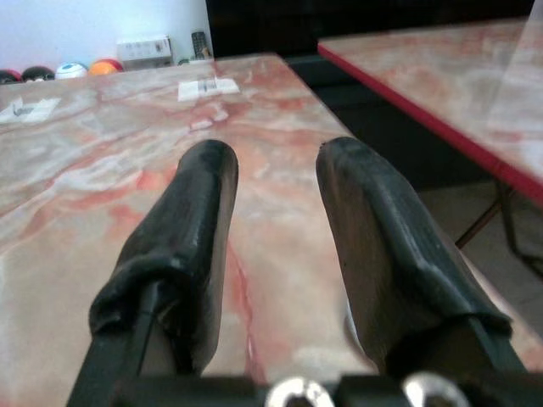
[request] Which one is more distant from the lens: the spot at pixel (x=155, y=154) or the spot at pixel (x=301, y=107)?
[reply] The spot at pixel (x=301, y=107).
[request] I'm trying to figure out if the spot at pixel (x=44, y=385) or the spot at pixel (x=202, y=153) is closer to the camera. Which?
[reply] The spot at pixel (x=202, y=153).
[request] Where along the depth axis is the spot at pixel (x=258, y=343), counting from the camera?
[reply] 18.2 cm.
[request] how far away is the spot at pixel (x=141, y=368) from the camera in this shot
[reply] 6.2 cm.
